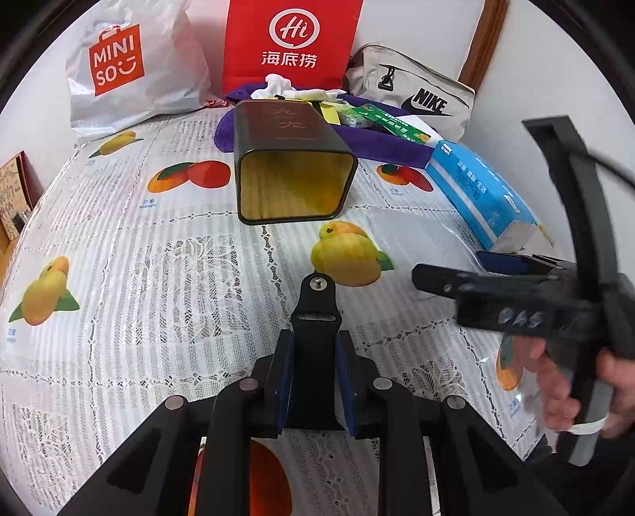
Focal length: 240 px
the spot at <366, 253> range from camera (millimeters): 179
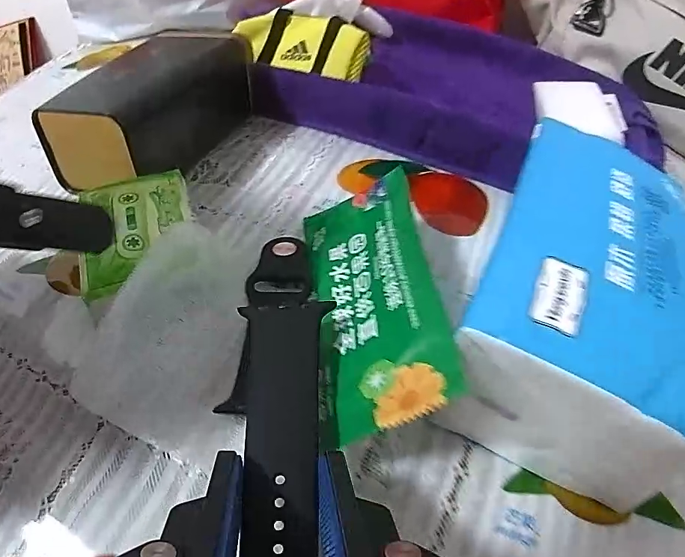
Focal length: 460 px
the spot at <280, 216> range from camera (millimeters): 231
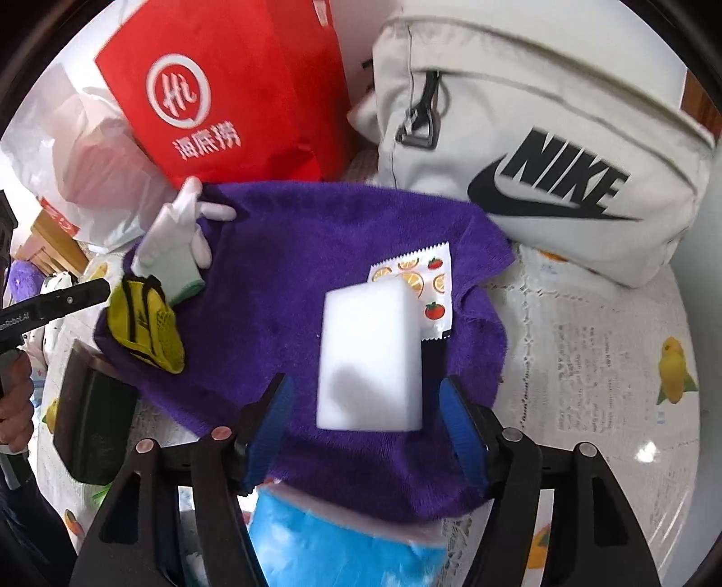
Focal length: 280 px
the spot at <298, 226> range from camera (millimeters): 237
